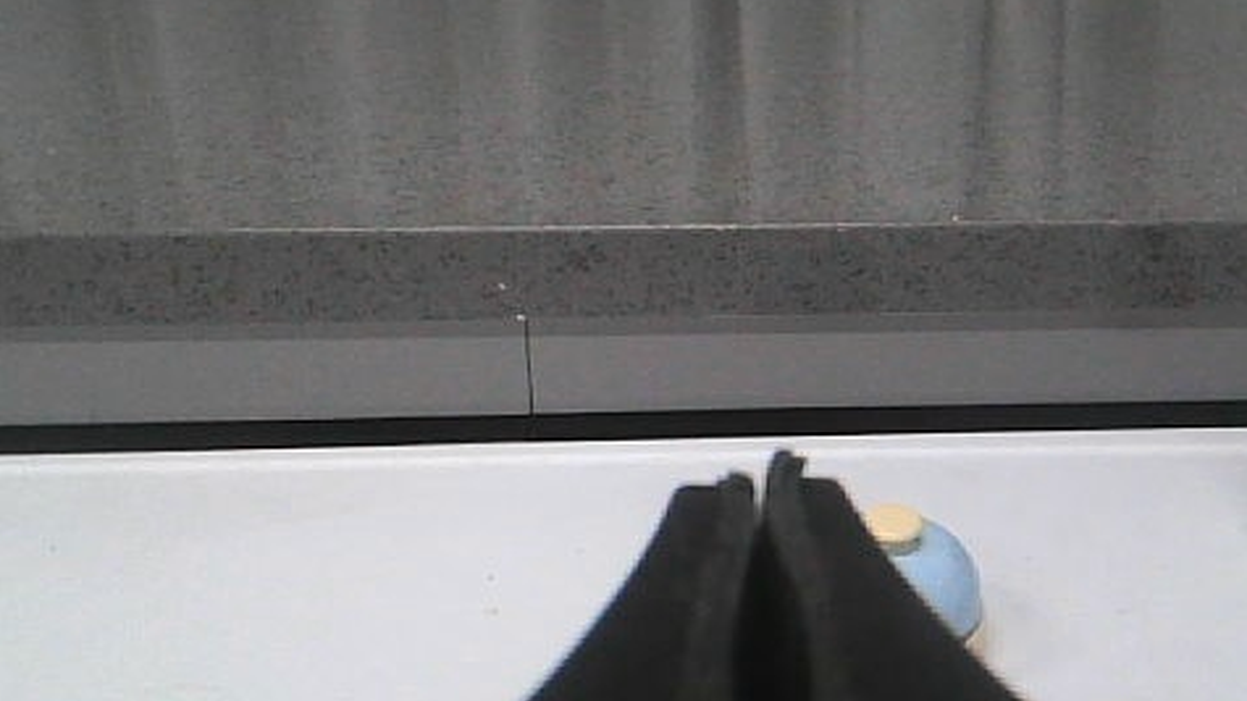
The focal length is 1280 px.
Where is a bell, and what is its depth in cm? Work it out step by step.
Location: (935, 571)
Edges: (885, 504), (983, 617)
Size in the image = sqrt((983 - 885)^2 + (617 - 504)^2) = 150 px
Actual size ≈ 4.6 cm
Depth = focal length * actual size / size in the image = 1280 * 4.6 / 150 = 39.3 cm
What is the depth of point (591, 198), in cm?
54.2
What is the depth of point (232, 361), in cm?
53.0
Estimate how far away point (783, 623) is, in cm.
9.9
